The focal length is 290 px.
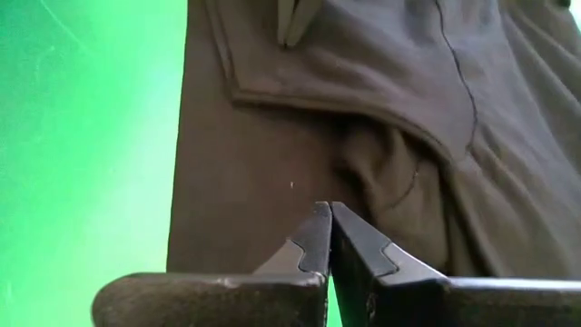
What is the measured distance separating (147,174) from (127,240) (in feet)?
0.104

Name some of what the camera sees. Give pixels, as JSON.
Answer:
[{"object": "cloth", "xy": [381, 163]}]

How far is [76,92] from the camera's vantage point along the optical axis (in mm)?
152

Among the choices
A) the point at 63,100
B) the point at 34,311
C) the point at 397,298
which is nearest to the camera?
the point at 397,298

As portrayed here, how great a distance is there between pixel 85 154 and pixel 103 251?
48 mm

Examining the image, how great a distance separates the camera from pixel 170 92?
0.544ft

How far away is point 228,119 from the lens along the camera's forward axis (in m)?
0.167

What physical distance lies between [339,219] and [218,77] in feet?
0.424

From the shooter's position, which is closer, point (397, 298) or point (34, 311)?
point (397, 298)

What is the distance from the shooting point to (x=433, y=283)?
0.036 metres

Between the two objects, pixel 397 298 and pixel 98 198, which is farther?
pixel 98 198

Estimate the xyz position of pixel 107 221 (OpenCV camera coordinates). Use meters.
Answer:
(-0.081, 0.024, 0.128)

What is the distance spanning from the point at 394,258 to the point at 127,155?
5.22 inches

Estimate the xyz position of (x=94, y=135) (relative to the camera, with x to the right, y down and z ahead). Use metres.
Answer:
(-0.098, -0.015, 0.144)

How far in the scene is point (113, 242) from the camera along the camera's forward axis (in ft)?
0.407

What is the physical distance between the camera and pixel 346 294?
0.255 ft

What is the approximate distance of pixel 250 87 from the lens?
175mm

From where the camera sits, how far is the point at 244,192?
5.92 inches
